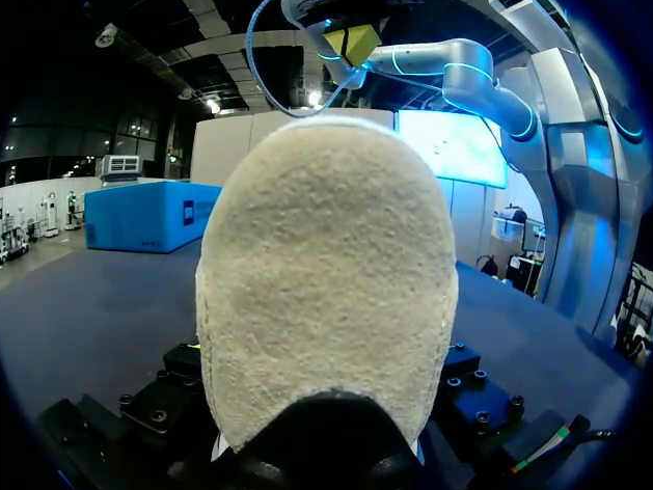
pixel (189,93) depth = 385 centimetres
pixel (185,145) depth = 462 centimetres
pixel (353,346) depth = 4 centimetres
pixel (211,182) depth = 233 centimetres
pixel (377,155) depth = 5 centimetres
